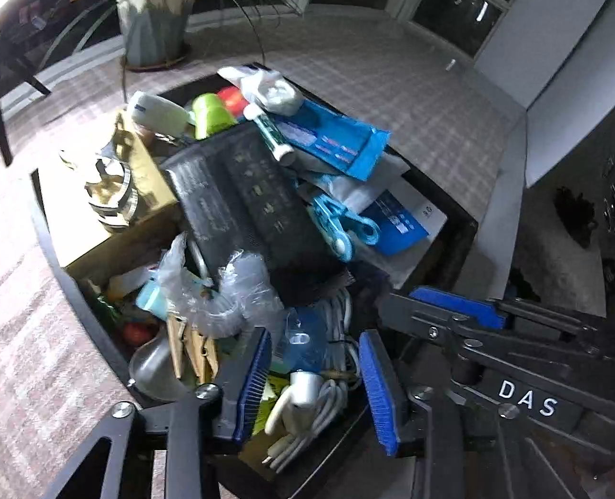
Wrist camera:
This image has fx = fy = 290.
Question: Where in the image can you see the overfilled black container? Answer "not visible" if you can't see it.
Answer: (456, 238)

